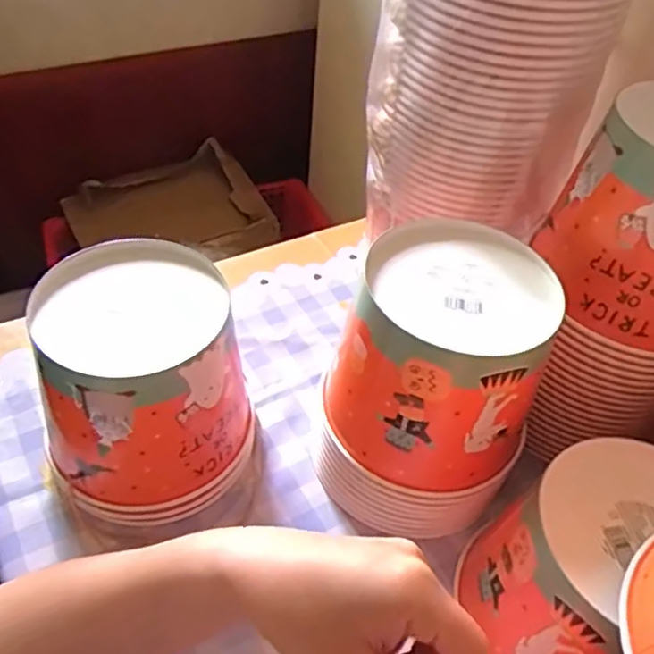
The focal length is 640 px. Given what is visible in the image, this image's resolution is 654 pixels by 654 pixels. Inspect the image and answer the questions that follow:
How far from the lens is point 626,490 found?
40.4cm

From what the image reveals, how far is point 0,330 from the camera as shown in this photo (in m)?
0.596

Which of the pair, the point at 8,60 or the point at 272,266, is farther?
the point at 8,60

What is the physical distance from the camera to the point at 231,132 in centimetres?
113.0

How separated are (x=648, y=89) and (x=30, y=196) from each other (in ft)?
2.985

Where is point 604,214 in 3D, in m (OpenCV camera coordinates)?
(0.188, -0.076, 0.436)

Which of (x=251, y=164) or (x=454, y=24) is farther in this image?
(x=251, y=164)

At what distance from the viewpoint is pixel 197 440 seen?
451 mm

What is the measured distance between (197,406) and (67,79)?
0.670 metres

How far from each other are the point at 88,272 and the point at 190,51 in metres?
0.662

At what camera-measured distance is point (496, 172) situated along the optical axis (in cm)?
50.5

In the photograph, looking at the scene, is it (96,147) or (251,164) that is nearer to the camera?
(96,147)

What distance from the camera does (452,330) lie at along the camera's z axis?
0.397m

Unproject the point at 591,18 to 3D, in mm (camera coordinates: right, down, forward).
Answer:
(178, -208, 432)

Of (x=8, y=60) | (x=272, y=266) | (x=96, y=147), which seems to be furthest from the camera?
(x=8, y=60)

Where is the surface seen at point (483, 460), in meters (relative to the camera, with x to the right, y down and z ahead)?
(0.109, 0.093, 0.448)

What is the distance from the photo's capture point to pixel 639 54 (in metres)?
0.534

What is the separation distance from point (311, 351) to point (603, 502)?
30.5 cm

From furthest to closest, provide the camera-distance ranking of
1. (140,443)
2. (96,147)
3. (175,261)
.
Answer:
(96,147) → (175,261) → (140,443)

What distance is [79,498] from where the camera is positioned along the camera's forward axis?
0.476 metres

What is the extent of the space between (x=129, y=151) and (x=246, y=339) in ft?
1.879

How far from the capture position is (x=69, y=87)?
2.988ft

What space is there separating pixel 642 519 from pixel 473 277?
7.31 inches
